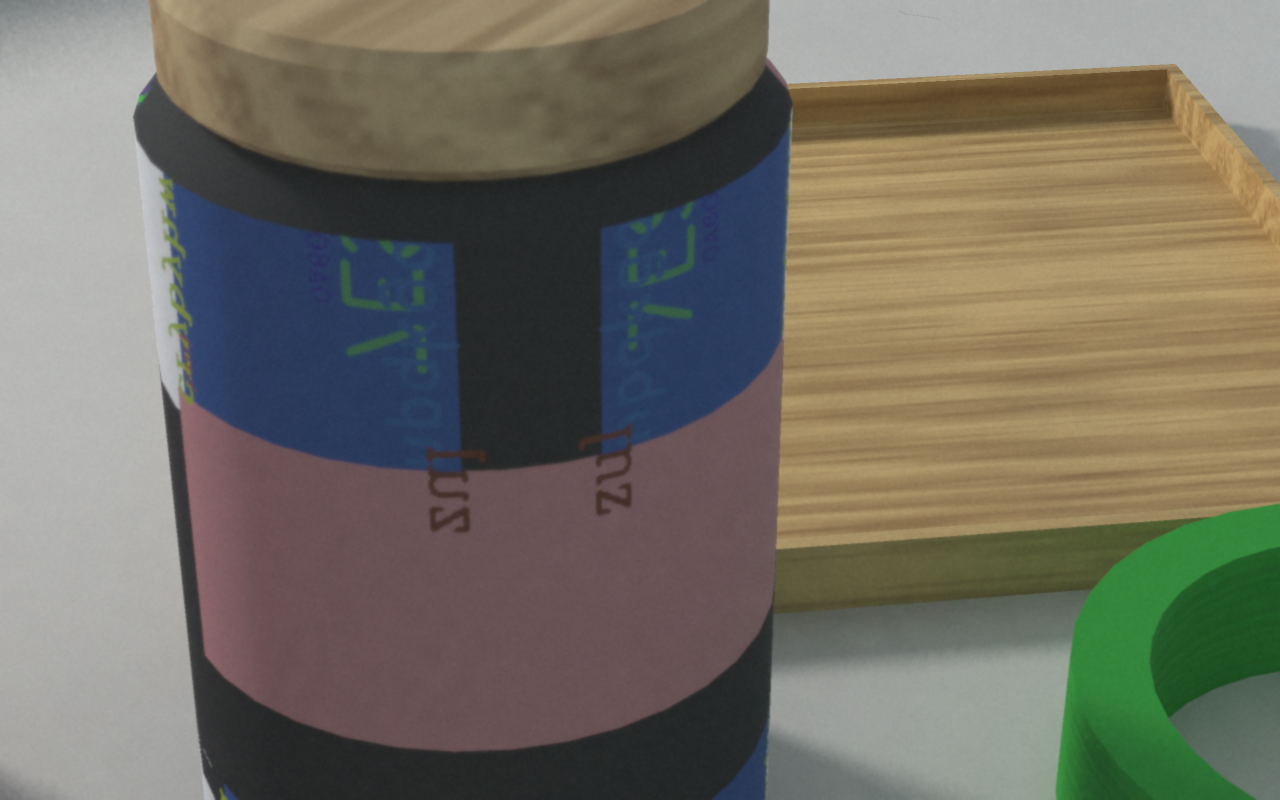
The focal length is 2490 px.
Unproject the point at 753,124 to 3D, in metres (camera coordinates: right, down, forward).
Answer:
(0.013, -0.032, 0.290)

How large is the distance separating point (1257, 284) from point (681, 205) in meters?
0.252

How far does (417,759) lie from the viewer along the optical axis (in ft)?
0.998

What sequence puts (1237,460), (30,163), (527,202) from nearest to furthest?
(527,202)
(1237,460)
(30,163)

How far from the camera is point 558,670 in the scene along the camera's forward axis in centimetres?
29.9

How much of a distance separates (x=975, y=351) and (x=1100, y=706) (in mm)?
142

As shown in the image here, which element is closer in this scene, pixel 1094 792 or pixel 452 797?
pixel 452 797

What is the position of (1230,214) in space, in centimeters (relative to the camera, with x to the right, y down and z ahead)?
(12.5, -3.9, 52.7)

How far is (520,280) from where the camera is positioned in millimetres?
272

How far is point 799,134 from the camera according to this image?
563 mm

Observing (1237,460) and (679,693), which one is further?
(1237,460)

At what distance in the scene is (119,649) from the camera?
0.394 meters

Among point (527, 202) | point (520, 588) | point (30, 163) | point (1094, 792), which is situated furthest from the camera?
point (30, 163)

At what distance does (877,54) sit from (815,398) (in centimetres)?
17.8

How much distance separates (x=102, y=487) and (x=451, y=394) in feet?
0.574

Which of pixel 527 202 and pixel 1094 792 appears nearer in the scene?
pixel 527 202

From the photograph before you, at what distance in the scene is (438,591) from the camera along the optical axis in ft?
0.956

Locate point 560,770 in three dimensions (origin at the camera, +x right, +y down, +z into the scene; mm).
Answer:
(-10, 46, 307)

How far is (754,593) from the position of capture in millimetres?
320

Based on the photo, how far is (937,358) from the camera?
472mm

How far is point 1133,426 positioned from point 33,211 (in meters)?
0.239

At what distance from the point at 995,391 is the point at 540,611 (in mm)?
186

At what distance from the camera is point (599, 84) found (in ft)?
0.877
